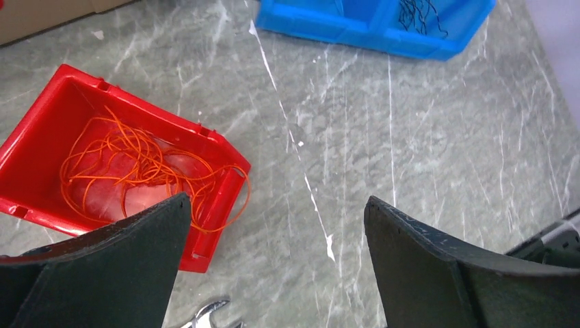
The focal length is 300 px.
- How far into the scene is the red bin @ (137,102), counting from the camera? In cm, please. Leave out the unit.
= 24.9
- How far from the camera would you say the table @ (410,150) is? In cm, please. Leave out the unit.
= 43.6
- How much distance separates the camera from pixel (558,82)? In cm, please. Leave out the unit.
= 59.6
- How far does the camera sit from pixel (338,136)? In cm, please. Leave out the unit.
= 40.0
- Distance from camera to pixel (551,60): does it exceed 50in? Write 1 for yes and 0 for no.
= 0
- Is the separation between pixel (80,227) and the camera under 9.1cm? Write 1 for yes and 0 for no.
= 0
